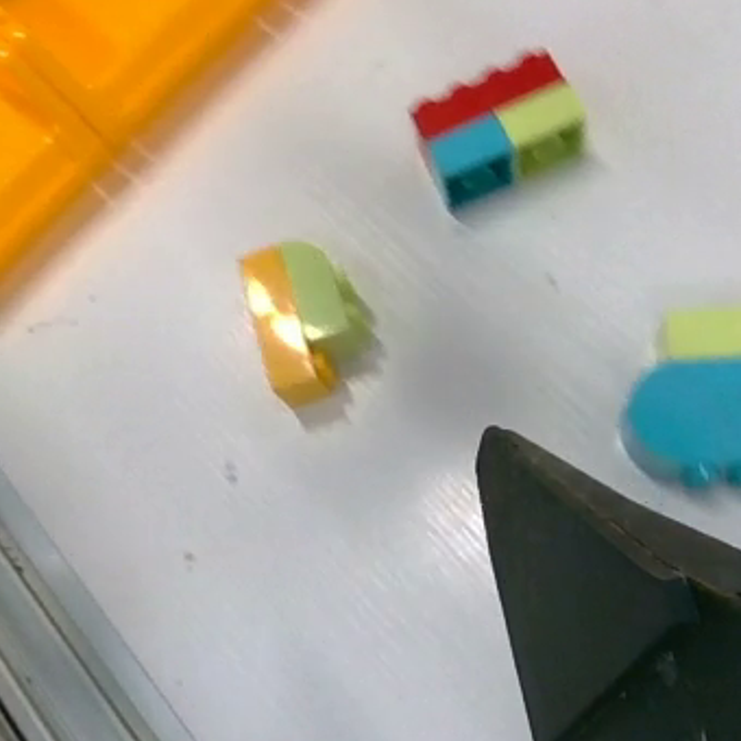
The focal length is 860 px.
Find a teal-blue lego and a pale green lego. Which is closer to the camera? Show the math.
Teal-blue lego: pixel (731, 421), depth ≈ 29.6 cm
Pale green lego: pixel (541, 123), depth ≈ 35.4 cm
Depths: 29.6 < 35.4
Answer: teal-blue lego
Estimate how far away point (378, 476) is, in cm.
35.8
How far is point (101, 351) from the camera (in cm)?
41.8
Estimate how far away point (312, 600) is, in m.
0.350
